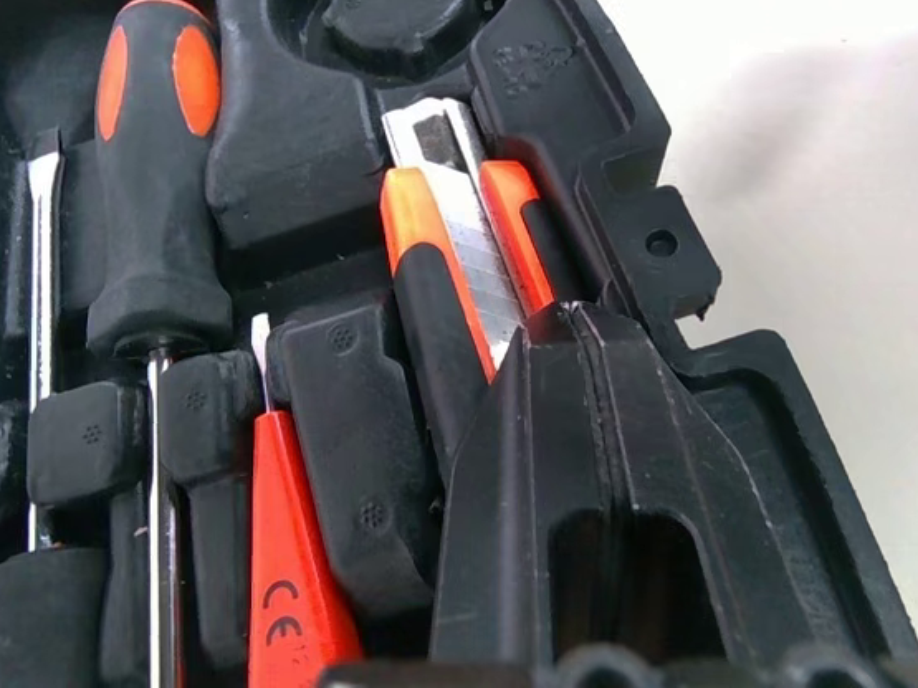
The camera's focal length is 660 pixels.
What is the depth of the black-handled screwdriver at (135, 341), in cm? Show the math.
Real size ≈ 2.2 cm
Opposite edges: (88, 341), (220, 341)
Size in the image = 220 − 88 = 132 px
Depth = focal length × real size / size in the image = 660 × 2.2 / 132 = 11.0 cm
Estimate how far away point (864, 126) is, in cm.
14.0
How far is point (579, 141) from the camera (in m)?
0.118
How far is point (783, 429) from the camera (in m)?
0.091
